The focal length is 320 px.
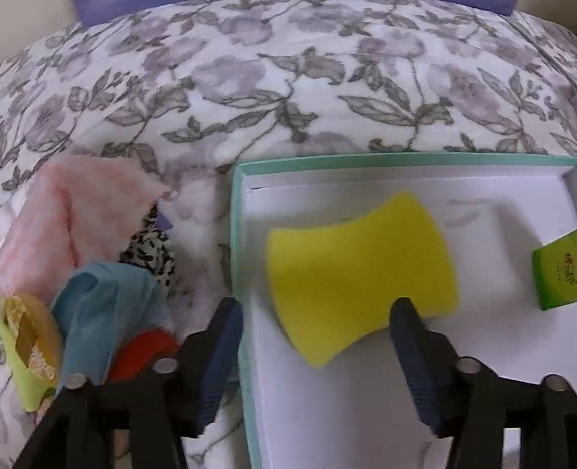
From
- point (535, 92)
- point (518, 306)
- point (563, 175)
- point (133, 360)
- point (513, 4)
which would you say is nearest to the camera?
point (133, 360)

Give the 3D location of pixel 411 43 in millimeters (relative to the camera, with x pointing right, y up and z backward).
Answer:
(116, 185, -251)

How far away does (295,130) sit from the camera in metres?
0.224

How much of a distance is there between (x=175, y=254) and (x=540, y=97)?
0.374m

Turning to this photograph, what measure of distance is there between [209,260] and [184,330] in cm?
4.7

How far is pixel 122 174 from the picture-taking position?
159 mm

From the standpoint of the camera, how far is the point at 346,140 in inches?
8.70

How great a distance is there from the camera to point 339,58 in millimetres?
240

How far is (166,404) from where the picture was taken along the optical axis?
67 mm

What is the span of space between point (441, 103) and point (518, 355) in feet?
0.687

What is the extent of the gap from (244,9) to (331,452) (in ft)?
1.305

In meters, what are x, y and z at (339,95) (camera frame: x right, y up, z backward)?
(0.039, 0.110, -0.235)

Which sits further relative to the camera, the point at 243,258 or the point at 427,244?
the point at 243,258

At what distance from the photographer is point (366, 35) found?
258 mm

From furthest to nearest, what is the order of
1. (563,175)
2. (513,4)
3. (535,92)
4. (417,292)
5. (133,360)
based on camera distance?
(513,4) > (535,92) > (563,175) > (417,292) > (133,360)

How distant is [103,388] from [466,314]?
19.7 centimetres

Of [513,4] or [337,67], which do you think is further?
[513,4]

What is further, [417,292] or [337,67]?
[337,67]

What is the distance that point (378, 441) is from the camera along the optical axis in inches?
6.19

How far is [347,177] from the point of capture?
0.663 feet

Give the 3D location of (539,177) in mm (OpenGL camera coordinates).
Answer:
(212, 47, -206)

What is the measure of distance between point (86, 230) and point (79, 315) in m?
0.049

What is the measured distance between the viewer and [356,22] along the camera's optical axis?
26.5 cm
